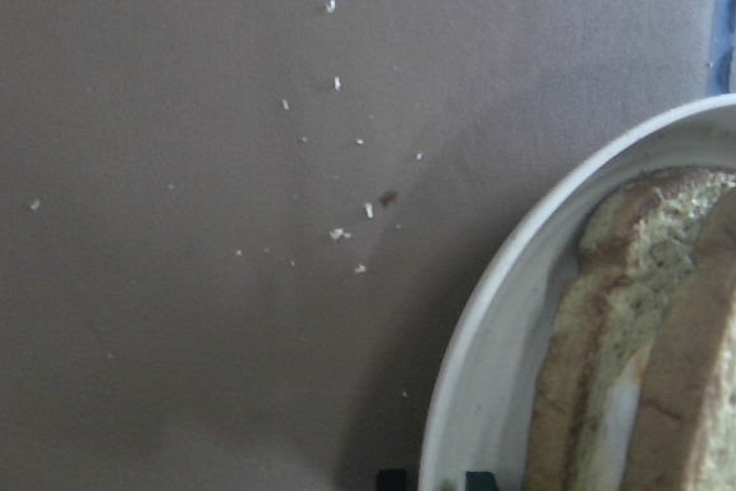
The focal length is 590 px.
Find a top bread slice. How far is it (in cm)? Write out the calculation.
Pixel: (642, 232)
Endpoints: (564, 295), (651, 339)
Size in the image = √((651 − 564)² + (339 − 295)²) = 97 px
True size ≈ 2.5 cm
Depth = focal length × true size ÷ size in the image = 590 × 2.5 ÷ 97 = 15.2 cm
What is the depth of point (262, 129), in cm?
14.4
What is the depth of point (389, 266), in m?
0.157
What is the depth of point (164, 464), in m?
0.141
